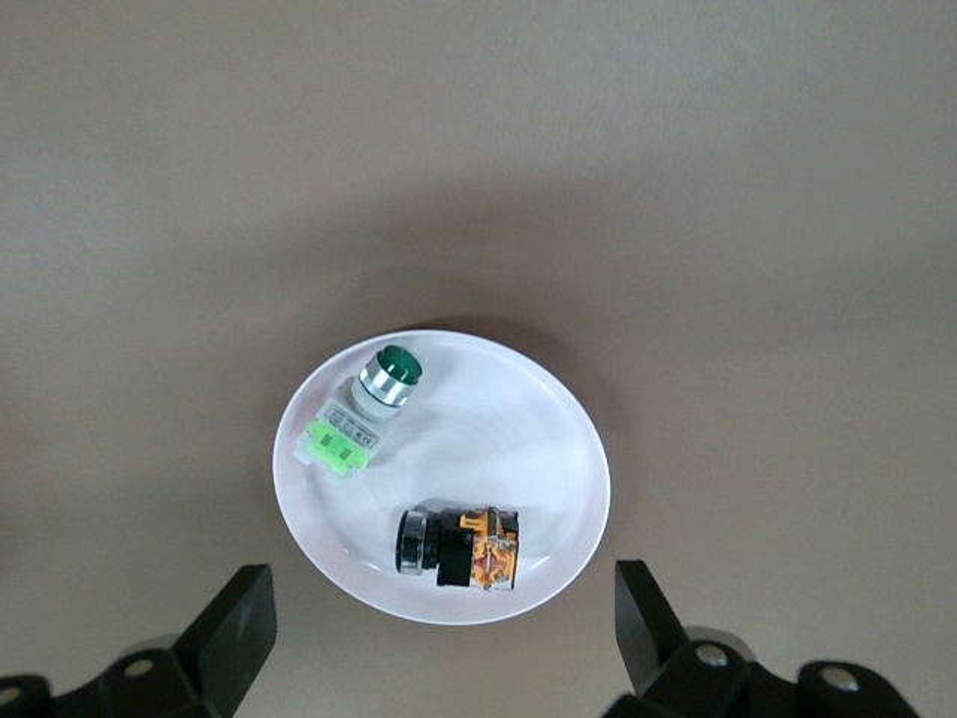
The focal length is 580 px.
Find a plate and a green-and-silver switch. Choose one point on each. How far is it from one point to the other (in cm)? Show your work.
Plate: pixel (554, 448), depth ~ 31.5 cm
Green-and-silver switch: pixel (365, 404), depth ~ 28.9 cm
Gap across the image ~ 10.1 cm
Depth gap = 31.5 - 28.9 = 2.6 cm
Straight-line distance = sqrt(gap across the image**2 + depth gap**2) = sqrt(10.1**2 + 2.6**2) = 10.4 cm
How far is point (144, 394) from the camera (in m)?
0.332
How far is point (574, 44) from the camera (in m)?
0.249
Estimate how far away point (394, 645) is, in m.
0.380
